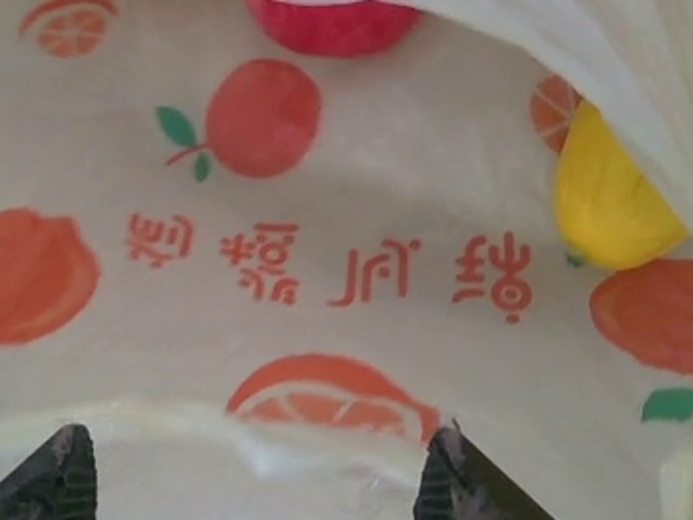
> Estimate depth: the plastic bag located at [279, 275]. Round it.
11 in.
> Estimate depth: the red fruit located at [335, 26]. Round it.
10 in.
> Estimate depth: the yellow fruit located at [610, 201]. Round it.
9 in.
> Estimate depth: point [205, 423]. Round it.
11 in.
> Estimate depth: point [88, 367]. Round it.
11 in.
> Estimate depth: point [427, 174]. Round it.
11 in.
